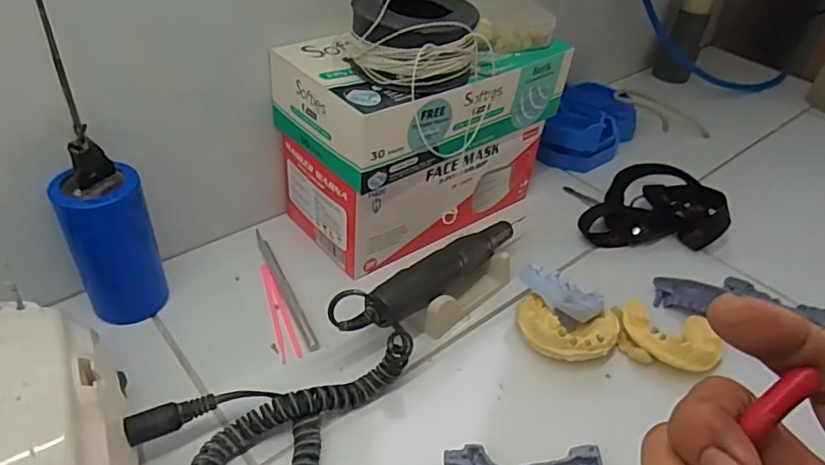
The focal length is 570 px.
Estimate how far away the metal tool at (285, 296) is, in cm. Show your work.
Edge pixels: (255, 229), (315, 350)
True span across the view ≈ 10.2 cm
Span in pixels = sqrt((315 - 255)^2 + (350 - 229)^2) = 135 px
Depth = focal length * true span / span in pixels = 570 * 10.2 / 135 = 43.1 cm
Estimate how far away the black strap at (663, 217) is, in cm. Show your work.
Edge pixels: (579, 217), (731, 222)
True span across the view ≈ 14.1 cm
Span in pixels = sqrt((731 - 579)^2 + (222 - 217)^2) = 152 px
Depth = focal length * true span / span in pixels = 570 * 14.1 / 152 = 52.9 cm
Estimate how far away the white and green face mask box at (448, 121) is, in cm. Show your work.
Edge pixels: (271, 103), (558, 108)
True span across the view ≈ 21.9 cm
Span in pixels = sqrt((558 - 271)^2 + (108 - 103)^2) = 287 px
Depth = focal length * true span / span in pixels = 570 * 21.9 / 287 = 43.5 cm
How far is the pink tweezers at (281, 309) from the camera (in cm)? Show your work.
Edge pixels: (263, 264), (298, 358)
True span across the view ≈ 7.3 cm
Span in pixels = sqrt((298 - 263)^2 + (358 - 264)^2) = 100 px
Depth = focal length * true span / span in pixels = 570 * 7.3 / 100 = 41.6 cm
